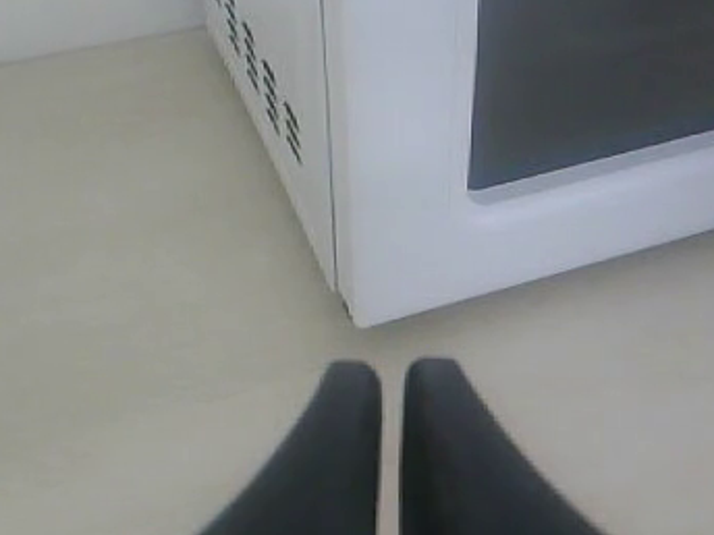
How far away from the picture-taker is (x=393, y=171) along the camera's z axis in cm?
39.6

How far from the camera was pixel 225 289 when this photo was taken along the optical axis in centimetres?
48.4

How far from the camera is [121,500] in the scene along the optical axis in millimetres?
404

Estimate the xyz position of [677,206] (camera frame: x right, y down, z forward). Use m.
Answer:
(0.149, -0.028, 0.468)

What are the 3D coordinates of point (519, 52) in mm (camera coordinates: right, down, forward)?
(62, -81, 380)

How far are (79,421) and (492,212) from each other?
0.627ft

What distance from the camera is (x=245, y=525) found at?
0.268 feet

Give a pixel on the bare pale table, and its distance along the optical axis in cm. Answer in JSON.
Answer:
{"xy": [13, 287], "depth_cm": 49.1}

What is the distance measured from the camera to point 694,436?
41.3 centimetres

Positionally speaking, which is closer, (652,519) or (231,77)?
(652,519)

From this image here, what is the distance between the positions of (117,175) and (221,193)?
0.060 meters

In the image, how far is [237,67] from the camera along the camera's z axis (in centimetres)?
55.2

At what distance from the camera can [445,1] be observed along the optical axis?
348 millimetres

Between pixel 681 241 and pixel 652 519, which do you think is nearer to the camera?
pixel 652 519

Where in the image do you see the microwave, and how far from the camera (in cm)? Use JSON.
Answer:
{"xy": [366, 57], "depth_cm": 35.7}

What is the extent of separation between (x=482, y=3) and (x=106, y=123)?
0.297 meters

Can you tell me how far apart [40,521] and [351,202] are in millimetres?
168

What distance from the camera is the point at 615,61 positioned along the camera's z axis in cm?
40.0

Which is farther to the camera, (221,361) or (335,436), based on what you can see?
(221,361)
